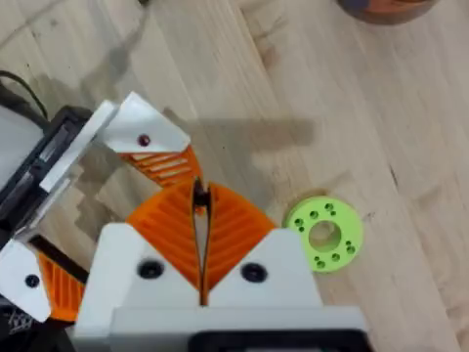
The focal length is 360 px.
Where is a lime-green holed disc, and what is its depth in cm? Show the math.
Location: (322, 215)
Endpoints: (307, 199), (348, 262)
Size in pixels = √((348 − 307)² + (262 − 199)²) = 75 px
True size ≈ 8.8 cm
Depth = focal length × true size ÷ size in pixels = 360 × 8.8 ÷ 75 = 42.2 cm
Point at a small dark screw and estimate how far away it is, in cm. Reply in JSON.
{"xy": [32, 280], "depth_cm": 25.8}
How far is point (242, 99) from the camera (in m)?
0.411
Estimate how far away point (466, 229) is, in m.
0.425
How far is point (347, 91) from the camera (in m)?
0.407
